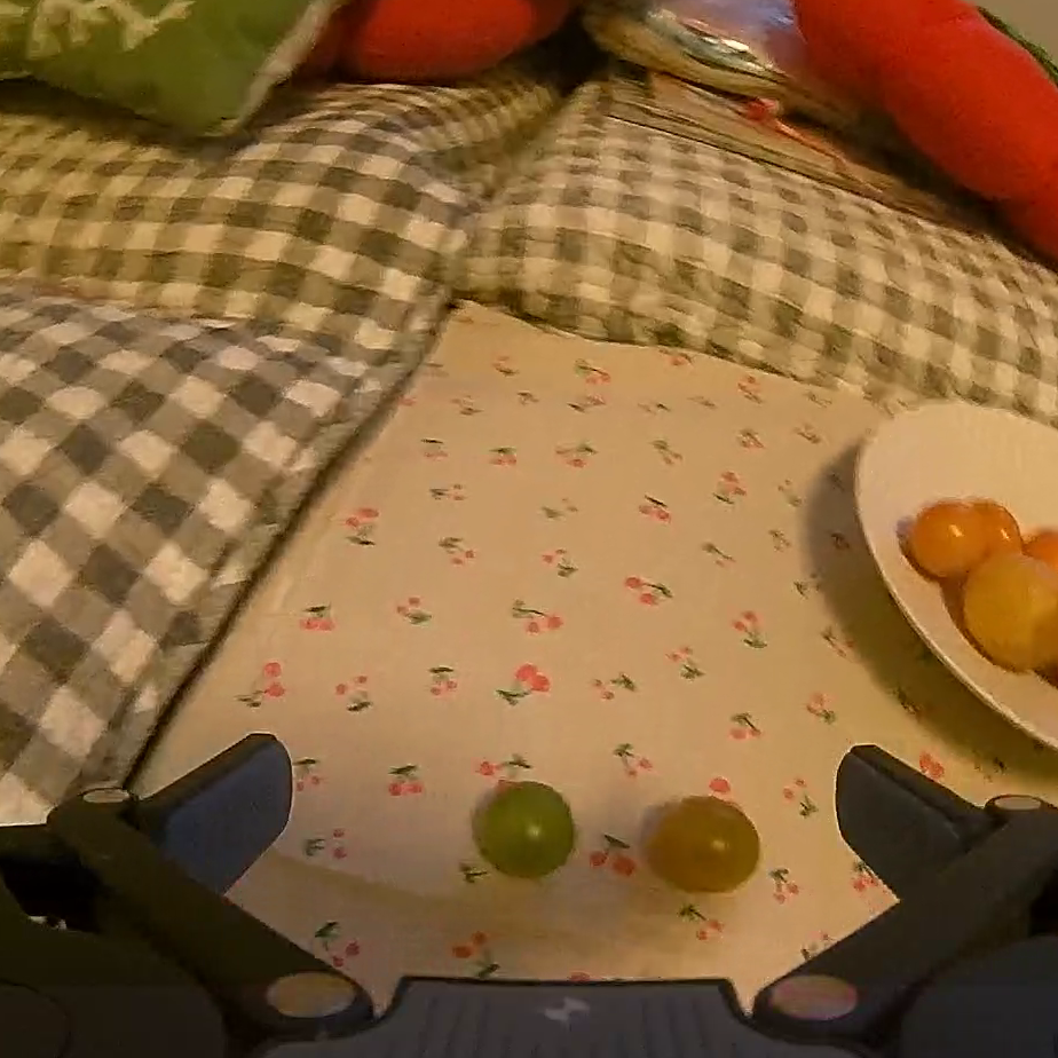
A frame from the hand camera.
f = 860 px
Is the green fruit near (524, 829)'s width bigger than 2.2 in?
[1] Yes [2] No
[2] No
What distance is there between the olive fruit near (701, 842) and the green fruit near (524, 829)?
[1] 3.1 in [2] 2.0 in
[2] 2.0 in
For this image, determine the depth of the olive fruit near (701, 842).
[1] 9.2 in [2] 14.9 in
[1] 9.2 in
